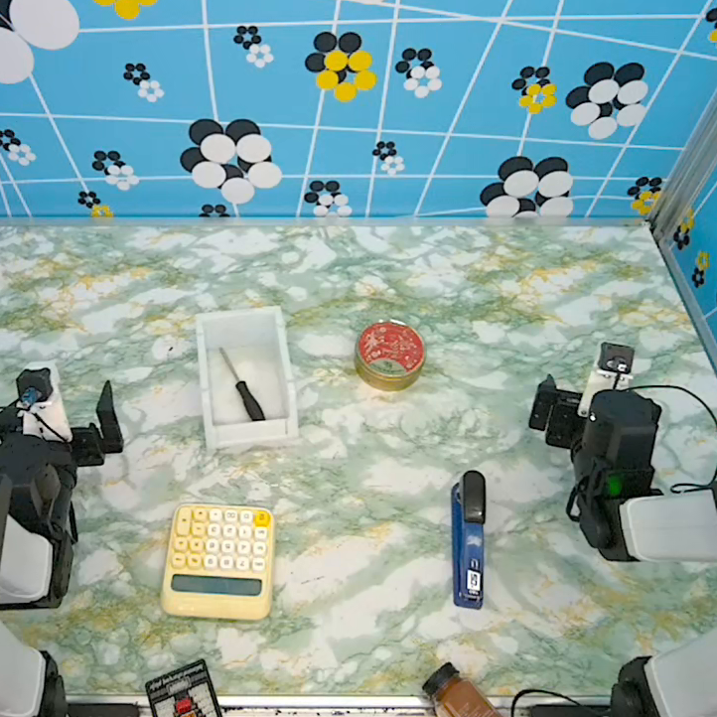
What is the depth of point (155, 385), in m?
1.028
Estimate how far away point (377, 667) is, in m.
0.802
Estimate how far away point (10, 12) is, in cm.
98.2
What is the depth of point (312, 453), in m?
0.965
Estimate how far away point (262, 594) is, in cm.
82.9
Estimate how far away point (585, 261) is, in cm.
117.7
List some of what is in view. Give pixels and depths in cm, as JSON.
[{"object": "black handled screwdriver", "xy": [255, 412], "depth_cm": 98.3}, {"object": "yellow calculator", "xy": [220, 556], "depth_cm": 85.3}, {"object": "white plastic bin", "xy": [234, 346], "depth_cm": 109.5}, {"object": "black card with orange buttons", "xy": [187, 715], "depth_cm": 75.1}]
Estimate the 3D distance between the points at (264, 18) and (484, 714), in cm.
86.2
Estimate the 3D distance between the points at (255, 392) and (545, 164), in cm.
59.7
